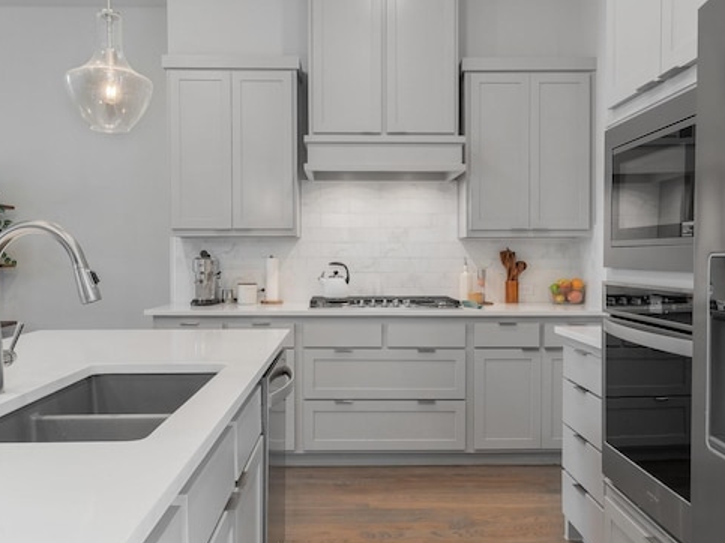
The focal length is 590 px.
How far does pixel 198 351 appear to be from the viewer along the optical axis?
1943 mm

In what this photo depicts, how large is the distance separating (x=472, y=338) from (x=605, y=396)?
1704 mm

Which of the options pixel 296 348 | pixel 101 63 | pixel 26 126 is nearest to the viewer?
pixel 101 63

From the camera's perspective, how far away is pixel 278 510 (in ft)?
6.98

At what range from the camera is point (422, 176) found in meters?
4.02

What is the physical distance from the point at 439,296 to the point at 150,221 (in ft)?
7.96

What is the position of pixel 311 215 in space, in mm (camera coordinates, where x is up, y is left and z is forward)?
(397, 360, 4193)

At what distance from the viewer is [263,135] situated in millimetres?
3786

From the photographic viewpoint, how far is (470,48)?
4.09 meters

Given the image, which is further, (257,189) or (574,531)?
(257,189)

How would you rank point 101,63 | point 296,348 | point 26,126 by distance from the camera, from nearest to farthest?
point 101,63, point 296,348, point 26,126

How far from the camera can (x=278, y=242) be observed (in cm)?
419

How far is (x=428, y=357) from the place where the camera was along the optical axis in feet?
11.8

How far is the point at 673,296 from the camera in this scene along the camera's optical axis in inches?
55.8

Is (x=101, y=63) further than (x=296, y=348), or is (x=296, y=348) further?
(x=296, y=348)

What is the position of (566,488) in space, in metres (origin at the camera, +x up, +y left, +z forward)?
(-0.94, -0.88, 2.56)

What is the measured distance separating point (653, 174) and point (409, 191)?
2692 millimetres

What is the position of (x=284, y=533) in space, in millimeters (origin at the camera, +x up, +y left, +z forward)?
(-1130, 336, 2570)

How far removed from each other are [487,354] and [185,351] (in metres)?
2.14

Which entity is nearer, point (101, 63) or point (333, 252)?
point (101, 63)

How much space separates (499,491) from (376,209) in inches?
79.2

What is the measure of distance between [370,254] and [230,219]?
3.32ft

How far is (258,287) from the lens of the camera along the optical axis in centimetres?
412
